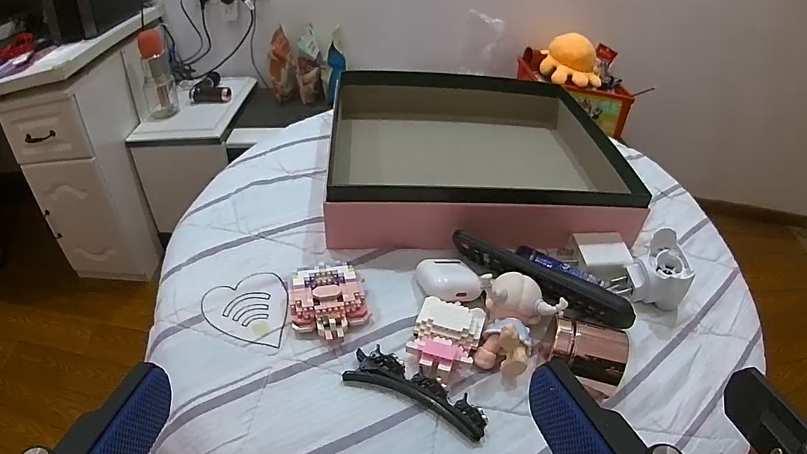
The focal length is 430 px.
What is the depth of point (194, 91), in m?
1.17
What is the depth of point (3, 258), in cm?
133.3
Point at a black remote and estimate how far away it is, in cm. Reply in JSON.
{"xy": [540, 275], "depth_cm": 27.9}
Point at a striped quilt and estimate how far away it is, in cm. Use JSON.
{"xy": [357, 446], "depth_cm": 22.5}
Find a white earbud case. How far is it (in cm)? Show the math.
Location: (452, 275)
Edges: (416, 278), (482, 283)
Span in the image = √((482 - 416)² + (283 - 278)²) = 66 px
Actual span ≈ 4.8 cm
Distance from the camera = focal length × actual span / span in the image = 430 × 4.8 / 66 = 31.3 cm
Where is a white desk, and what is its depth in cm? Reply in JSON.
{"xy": [27, 94], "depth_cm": 81.6}
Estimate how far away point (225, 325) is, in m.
0.29
